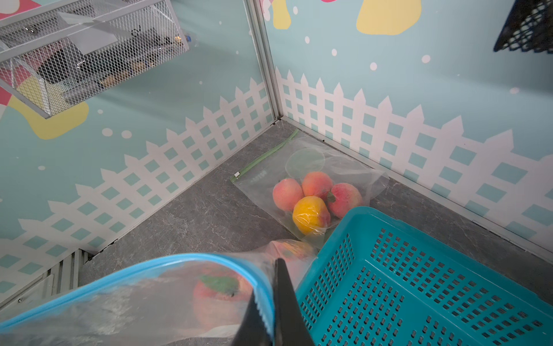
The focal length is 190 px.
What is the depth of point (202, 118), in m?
0.596
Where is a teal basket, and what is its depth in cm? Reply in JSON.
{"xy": [388, 289], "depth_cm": 32.5}
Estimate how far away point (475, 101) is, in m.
0.304
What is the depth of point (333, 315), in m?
0.319
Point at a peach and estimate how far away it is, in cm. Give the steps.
Location: (287, 191)
Edge pixels: (276, 205), (298, 183)
Apparent size = sqrt((298 - 276)^2 + (205 - 183)^2) = 31 px
True size: about 6.8 cm
Depth = focal length * true size / apparent size = 190 * 6.8 / 31 = 41.7 cm
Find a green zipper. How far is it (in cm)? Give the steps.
Location: (275, 149)
Edge pixels: (231, 180), (298, 131)
Apparent size = sqrt((298 - 231)^2 + (180 - 131)^2) = 83 px
True size: about 25.6 cm
Depth = focal length * true size / apparent size = 190 * 25.6 / 83 = 58.6 cm
